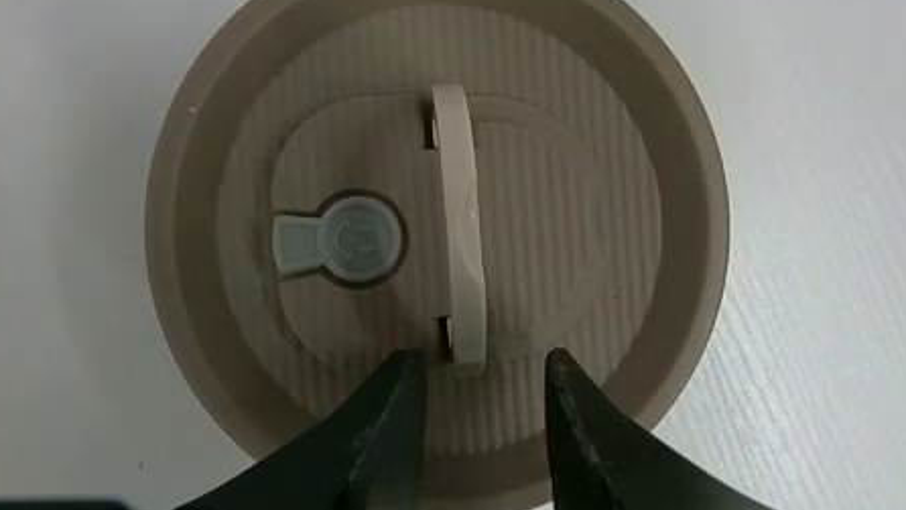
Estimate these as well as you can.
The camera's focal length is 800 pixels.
* **the beige lid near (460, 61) from gripper fingertips:** 6.5 cm
